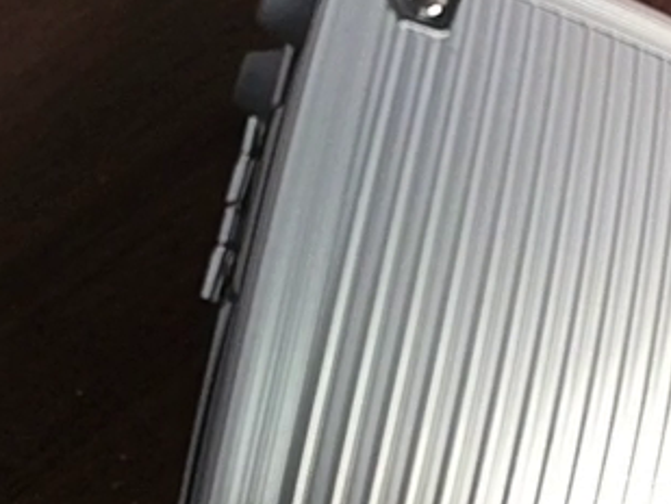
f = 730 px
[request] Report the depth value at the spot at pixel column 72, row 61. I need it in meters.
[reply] Estimated at 0.149 meters.
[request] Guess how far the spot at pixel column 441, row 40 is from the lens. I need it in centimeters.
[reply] The spot at pixel column 441, row 40 sits about 9.8 centimeters away.
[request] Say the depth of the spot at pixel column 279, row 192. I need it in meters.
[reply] The camera is 0.090 meters from the spot at pixel column 279, row 192.
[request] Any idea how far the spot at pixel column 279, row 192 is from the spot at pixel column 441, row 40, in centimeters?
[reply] Approximately 3.2 centimeters.
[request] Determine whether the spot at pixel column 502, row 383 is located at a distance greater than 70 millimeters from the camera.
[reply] yes
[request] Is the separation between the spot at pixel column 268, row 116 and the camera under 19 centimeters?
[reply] yes
